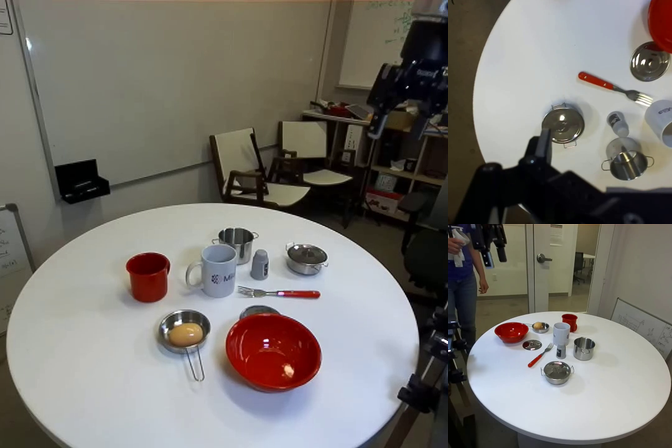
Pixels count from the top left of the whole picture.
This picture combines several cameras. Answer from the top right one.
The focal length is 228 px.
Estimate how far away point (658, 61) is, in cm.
52.4
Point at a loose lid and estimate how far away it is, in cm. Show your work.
Location: (649, 61)
Opposite edges: (633, 52), (663, 74)
Size in the image = √((663 - 633)² + (74 - 52)²) = 37 px
Physical size ≈ 9.0 cm
Distance = focal length · physical size / size in the image = 228 · 9.0 / 37 = 55.5 cm
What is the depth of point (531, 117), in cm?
57.9
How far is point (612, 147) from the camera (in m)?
0.609
